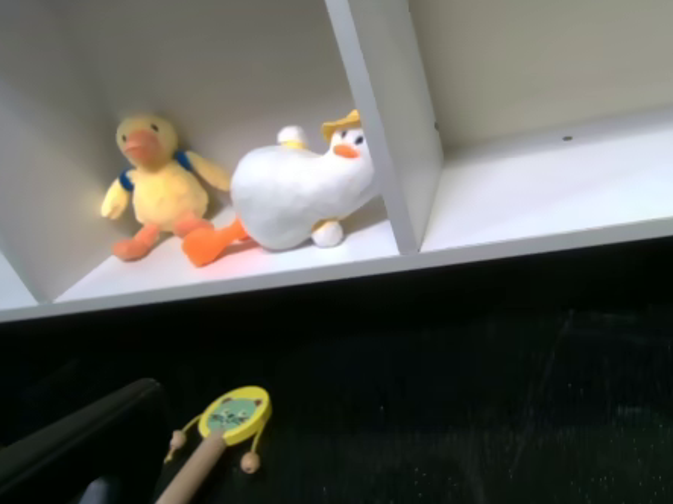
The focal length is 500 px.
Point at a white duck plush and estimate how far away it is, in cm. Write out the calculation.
Location: (298, 190)
Opposite edges: (263, 148), (288, 248)
Apparent span = √((288 − 263)² + (248 − 148)²) = 103 px
True span ≈ 7.5 cm
Depth = focal length × true span / apparent span = 500 × 7.5 / 103 = 36.4 cm
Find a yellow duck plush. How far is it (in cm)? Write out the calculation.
Location: (160, 184)
Opposite edges: (112, 182), (207, 202)
Apparent span = √((207 − 112)² + (202 − 182)²) = 97 px
True span ≈ 8.9 cm
Depth = focal length × true span / apparent span = 500 × 8.9 / 97 = 45.9 cm
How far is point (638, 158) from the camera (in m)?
0.361
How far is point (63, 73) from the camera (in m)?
0.443
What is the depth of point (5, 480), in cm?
6.1
